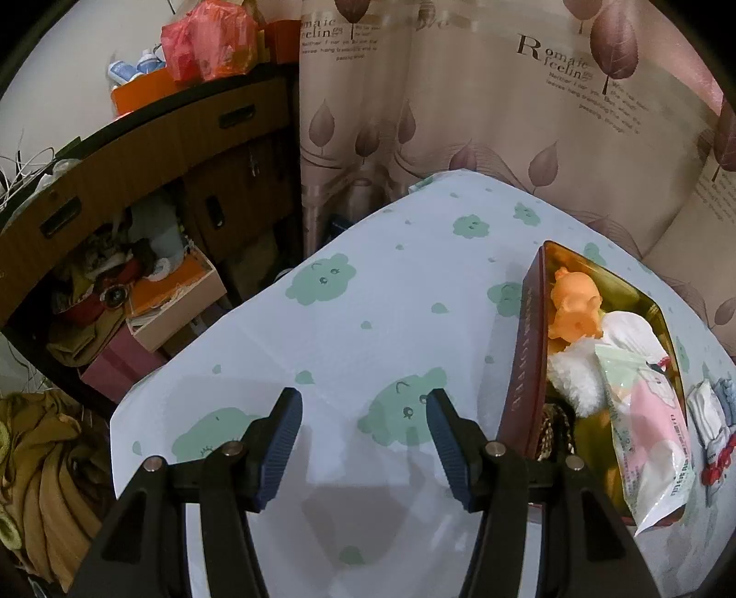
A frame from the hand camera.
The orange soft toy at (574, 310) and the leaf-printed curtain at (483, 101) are 39.9 cm apart.
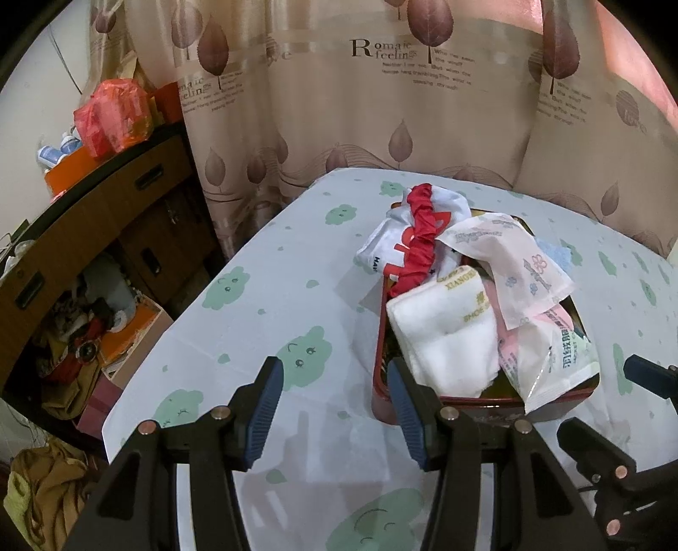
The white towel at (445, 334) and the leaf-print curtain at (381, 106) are 46.8 cm apart.
